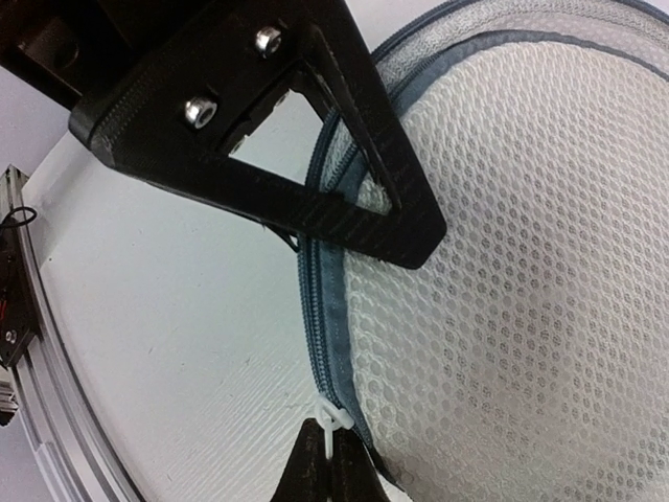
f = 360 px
The camera sees the spot at (358, 197) at a depth of 9.4 cm.
Looking through the camera, the spot at (536, 202) is about 9.9 cm away.
The estimated depth of the spot at (251, 388) from the camera is 20.7 cm.
The depth at the spot at (366, 149) is 8.6 cm.
Looking at the spot at (266, 59) and the spot at (76, 258), the camera sits closer to the spot at (266, 59).
